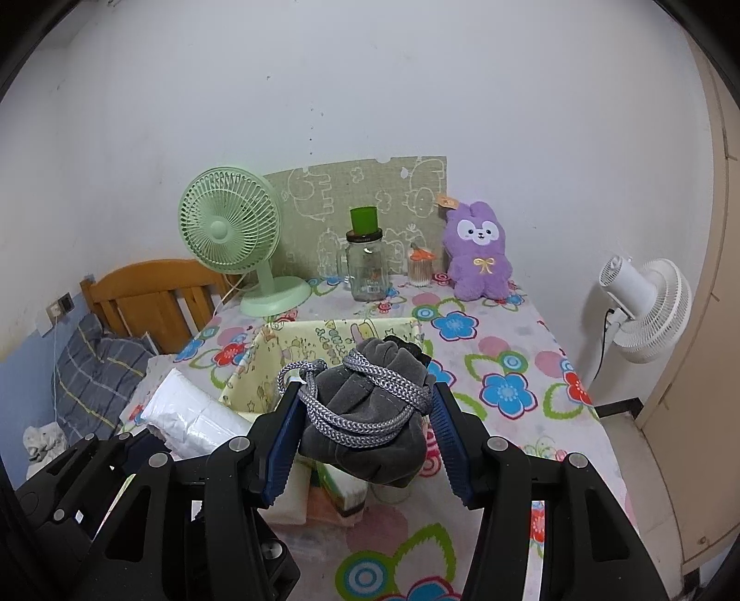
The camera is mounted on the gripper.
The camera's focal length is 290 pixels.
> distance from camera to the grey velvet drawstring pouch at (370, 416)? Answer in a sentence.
The estimated depth of the grey velvet drawstring pouch at (370, 416) from the camera is 9.4 centimeters.
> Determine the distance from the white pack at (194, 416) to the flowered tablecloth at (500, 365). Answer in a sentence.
The white pack at (194, 416) and the flowered tablecloth at (500, 365) sit about 39.0 centimeters from each other.
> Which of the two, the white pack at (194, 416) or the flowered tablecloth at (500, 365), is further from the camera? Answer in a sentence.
Looking at the white pack at (194, 416) and the flowered tablecloth at (500, 365), the one further back is the flowered tablecloth.
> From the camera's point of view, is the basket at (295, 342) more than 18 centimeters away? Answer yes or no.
Yes
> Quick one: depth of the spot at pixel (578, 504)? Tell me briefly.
The spot at pixel (578, 504) sits 4.4 centimeters from the camera.
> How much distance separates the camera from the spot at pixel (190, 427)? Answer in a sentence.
The image puts the spot at pixel (190, 427) at a depth of 10.2 centimeters.
